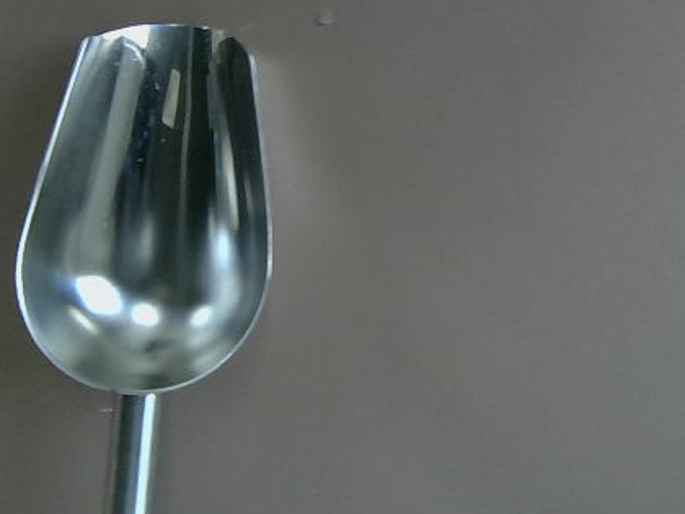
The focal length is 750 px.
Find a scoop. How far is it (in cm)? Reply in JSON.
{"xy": [129, 155], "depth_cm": 28.2}
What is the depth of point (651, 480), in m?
0.318
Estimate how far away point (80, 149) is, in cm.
28.1
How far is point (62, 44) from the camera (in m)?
0.309
